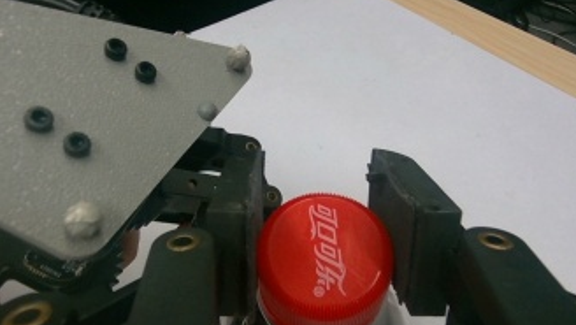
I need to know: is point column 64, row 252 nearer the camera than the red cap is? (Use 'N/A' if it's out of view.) yes
